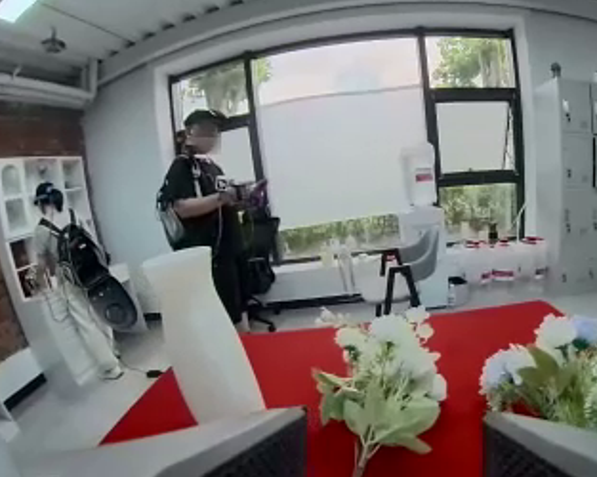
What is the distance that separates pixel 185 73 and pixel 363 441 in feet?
12.33

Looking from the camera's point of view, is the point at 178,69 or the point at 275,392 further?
the point at 178,69

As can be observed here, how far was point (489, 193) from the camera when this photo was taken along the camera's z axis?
8.301 feet

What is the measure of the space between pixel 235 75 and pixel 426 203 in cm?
236.5

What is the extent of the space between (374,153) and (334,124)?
490mm

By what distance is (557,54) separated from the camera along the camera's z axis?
5.729 ft

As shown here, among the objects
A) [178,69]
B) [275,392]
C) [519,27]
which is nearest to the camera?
[275,392]

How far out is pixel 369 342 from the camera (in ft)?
1.11

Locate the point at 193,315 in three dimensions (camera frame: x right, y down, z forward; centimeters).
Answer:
(-11.3, 7.8, 30.9)

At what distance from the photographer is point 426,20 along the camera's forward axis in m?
2.21

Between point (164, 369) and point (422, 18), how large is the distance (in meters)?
3.69

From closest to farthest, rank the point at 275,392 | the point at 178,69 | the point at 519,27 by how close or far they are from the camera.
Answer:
the point at 275,392
the point at 519,27
the point at 178,69

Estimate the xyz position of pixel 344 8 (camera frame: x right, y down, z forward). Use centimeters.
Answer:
(26.5, -207.6, 229.4)

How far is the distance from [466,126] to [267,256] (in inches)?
90.17

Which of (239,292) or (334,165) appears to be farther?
(334,165)

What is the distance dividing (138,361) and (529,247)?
358.4cm

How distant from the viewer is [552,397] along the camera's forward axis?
162mm

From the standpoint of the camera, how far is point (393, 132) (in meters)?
2.68

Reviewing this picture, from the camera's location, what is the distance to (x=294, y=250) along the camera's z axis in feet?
10.71

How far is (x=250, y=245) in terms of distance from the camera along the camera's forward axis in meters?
2.65

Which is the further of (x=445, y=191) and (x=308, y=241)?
(x=308, y=241)

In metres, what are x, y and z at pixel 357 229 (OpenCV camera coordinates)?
(0.615, -0.098, 3.041)

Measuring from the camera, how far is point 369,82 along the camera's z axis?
267.0cm
